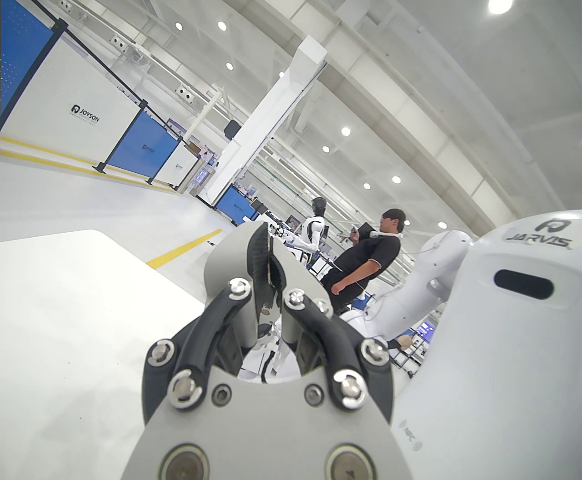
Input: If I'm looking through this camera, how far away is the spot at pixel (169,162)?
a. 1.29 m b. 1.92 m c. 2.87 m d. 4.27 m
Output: d. 4.27 m
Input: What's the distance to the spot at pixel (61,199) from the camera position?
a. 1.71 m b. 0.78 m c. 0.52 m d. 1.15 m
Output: a. 1.71 m
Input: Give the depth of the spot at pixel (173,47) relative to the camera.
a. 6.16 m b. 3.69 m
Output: a. 6.16 m
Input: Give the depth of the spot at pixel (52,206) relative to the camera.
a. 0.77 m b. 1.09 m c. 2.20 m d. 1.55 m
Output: d. 1.55 m
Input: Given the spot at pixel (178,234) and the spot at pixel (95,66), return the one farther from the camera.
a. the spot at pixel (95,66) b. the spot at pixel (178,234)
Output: b. the spot at pixel (178,234)
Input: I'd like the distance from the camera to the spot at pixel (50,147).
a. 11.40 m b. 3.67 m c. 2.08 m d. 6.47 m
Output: c. 2.08 m
